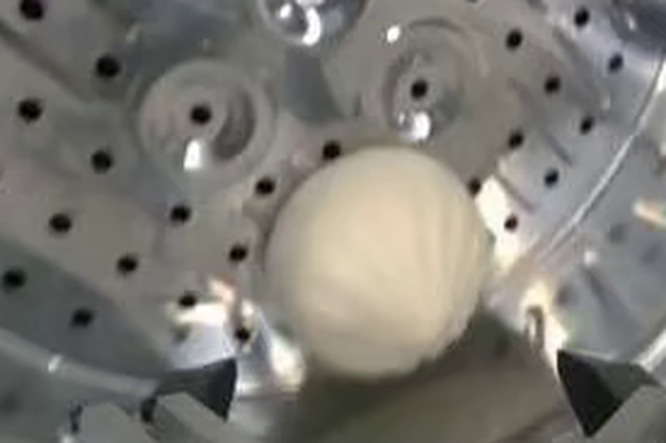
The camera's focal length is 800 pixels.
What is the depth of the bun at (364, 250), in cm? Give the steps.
Real span ≈ 6.5 cm
Endpoints: (300, 186), (454, 340)
Apparent span = √((454 - 300)² + (340 - 186)²) = 218 px
Depth = focal length · real span / apparent span = 800 · 6.5 / 218 = 23.9 cm
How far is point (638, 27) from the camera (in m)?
0.286
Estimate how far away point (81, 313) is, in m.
0.245
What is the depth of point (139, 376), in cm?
25.5
